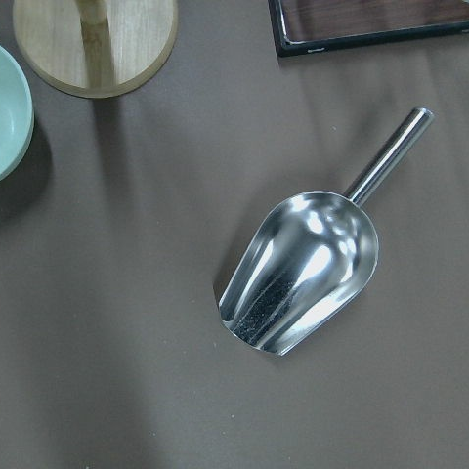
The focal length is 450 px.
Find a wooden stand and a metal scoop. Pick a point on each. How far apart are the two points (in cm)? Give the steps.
Wooden stand: at (91, 48), depth: about 40.6 cm
Metal scoop: at (308, 259), depth: about 38.1 cm
Offset across the image: about 26.6 cm
Depth offset = 40.6 - 38.1 = 2.5 cm
Straight-line distance = sqrt(offset across the image^2 + depth offset^2) = sqrt(26.6^2 + 2.5^2) = 26.7 cm
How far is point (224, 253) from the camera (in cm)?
40.6
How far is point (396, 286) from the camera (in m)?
0.41
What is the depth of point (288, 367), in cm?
40.0
